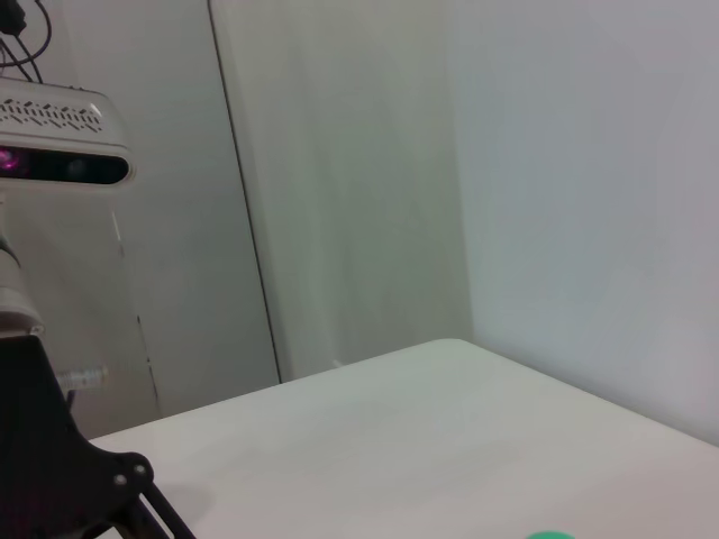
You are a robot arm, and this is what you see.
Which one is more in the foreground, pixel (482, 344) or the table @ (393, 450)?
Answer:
the table @ (393, 450)
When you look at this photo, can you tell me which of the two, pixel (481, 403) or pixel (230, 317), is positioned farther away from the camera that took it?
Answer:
pixel (230, 317)
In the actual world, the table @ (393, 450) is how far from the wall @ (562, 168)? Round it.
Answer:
0.29 m
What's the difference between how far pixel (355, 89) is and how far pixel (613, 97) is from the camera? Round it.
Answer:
0.51 m
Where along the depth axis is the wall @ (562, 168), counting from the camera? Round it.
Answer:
0.61 m
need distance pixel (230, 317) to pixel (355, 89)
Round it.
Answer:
1.07 m
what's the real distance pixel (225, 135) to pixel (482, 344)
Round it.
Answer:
1.18 m
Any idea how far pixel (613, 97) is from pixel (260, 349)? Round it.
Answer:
1.61 m
